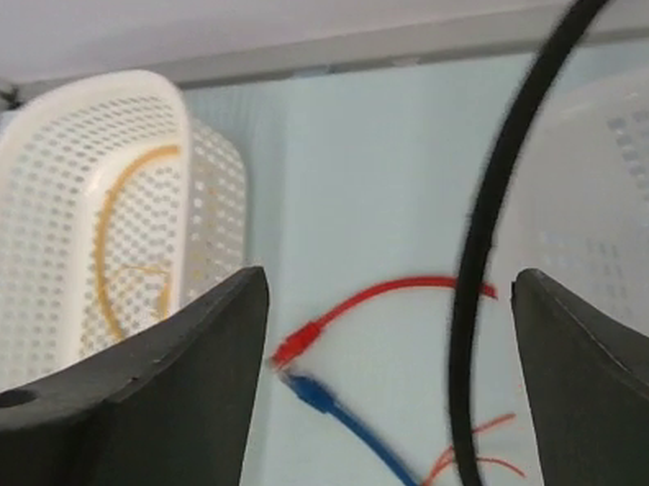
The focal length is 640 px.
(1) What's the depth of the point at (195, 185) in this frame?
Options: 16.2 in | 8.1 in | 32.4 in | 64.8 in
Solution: 16.2 in
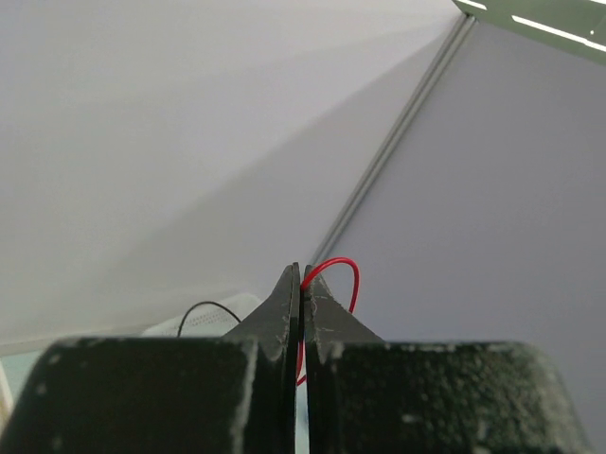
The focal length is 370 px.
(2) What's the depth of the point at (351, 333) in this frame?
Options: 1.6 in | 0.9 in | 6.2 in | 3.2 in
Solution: 3.2 in
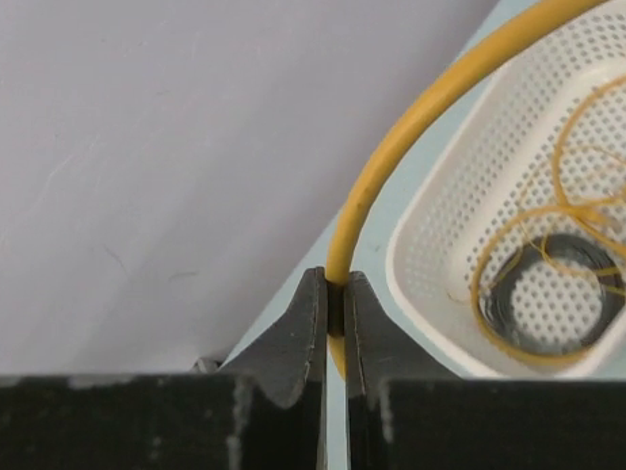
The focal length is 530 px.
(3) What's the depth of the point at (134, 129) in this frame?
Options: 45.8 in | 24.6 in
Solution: 24.6 in
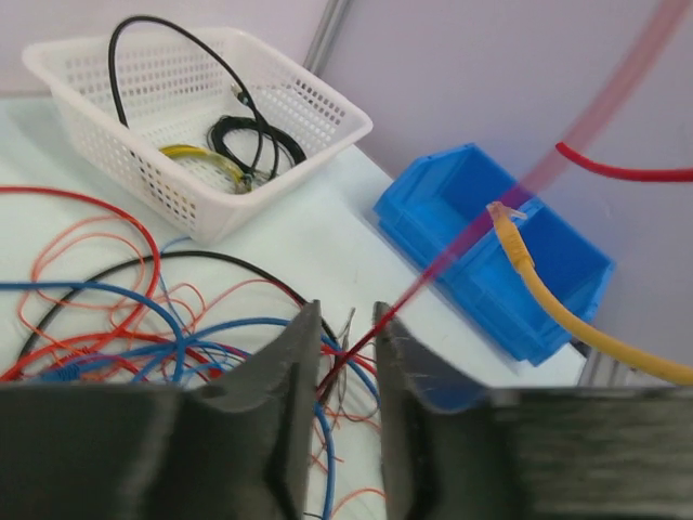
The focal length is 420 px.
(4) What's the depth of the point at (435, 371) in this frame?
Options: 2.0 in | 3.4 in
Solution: 3.4 in
